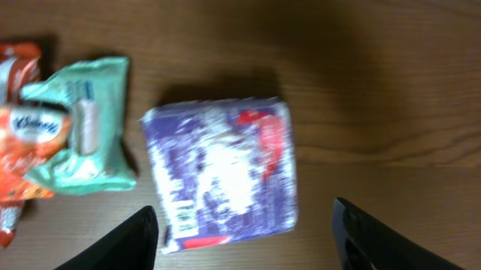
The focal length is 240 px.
1. After applying np.flipud to the image, which would appear lower, the teal pack at (87, 169) or the orange packet at (34, 127)?
the orange packet
2. If the frame were rotated by two half-turns, where would the orange packet at (34, 127) sit relative to the purple-and-red pack at (219, 142), right or left?
left
3. To check whether a tray fits between them, you run a ruler from the purple-and-red pack at (219, 142) toward the teal pack at (87, 169). Which way in the picture does it point, left or right?
left
4. Would shoving the teal pack at (87, 169) leftward bring it closer to the middle of the picture?
no
